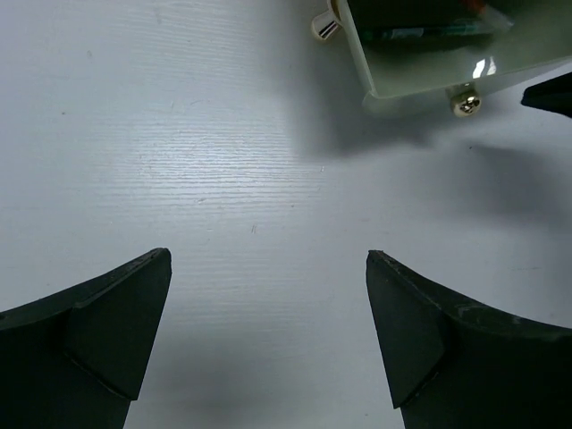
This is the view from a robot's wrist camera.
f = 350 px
finger-to-drawer at 429,75 gap:
292 millimetres
